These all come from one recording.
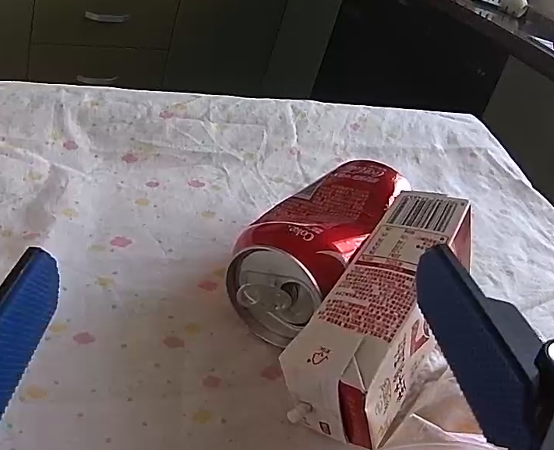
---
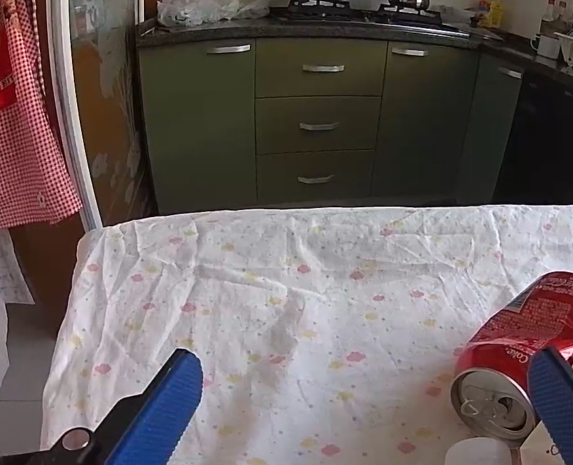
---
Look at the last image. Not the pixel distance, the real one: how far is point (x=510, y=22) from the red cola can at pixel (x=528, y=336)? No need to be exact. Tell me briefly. Looks like 210 centimeters.
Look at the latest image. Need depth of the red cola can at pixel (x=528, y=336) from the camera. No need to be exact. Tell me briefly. Depth: 18 centimeters.
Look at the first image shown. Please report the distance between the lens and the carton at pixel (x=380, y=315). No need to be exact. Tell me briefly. Approximately 17 centimeters.
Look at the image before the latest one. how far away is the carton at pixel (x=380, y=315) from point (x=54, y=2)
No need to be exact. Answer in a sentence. I'd say 139 centimeters.
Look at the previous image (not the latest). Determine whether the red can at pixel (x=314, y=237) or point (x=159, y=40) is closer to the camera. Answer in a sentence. The red can at pixel (x=314, y=237) is closer to the camera.
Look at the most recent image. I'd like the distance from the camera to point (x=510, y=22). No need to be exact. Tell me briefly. 163 centimeters from the camera.
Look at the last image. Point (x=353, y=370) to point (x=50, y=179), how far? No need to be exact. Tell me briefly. About 74 centimeters, straight-line.
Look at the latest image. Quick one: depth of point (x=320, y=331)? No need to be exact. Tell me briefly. Around 26 centimeters.
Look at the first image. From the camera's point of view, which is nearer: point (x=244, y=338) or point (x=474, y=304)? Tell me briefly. Closer: point (x=474, y=304)
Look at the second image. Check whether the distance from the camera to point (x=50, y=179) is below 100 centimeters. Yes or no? Yes.
